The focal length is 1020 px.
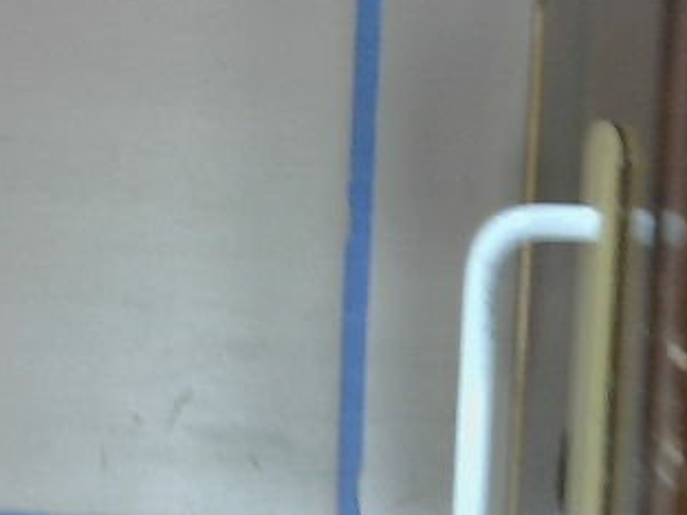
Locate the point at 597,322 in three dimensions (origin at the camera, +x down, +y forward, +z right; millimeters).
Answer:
(15, 238, 60)

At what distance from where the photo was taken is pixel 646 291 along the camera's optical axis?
20.7 centimetres

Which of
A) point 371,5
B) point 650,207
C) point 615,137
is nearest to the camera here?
point 650,207

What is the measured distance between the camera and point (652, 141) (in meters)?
0.207

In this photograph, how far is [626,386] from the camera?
0.723 ft

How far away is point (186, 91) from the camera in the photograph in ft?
1.323

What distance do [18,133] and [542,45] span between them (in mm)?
207

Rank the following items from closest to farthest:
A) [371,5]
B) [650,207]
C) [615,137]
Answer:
[650,207] < [615,137] < [371,5]

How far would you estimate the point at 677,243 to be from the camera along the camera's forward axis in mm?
192

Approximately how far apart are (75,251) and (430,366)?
14.9cm

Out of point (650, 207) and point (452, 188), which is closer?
point (650, 207)

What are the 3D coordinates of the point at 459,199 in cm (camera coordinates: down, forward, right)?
(-2.3, 40.3, 4.6)

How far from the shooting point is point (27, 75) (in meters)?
0.404

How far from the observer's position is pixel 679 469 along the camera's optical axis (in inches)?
7.65

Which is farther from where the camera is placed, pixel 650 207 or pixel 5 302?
pixel 5 302

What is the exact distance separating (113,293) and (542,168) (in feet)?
0.577

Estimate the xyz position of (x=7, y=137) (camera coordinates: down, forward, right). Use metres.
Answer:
(-0.047, 0.407, -0.132)

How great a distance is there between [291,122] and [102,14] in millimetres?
85

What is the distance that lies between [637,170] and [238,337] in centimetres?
22.4

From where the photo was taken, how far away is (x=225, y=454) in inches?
16.36

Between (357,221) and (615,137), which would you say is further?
(357,221)

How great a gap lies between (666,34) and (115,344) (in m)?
0.274

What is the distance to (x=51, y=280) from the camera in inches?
16.20
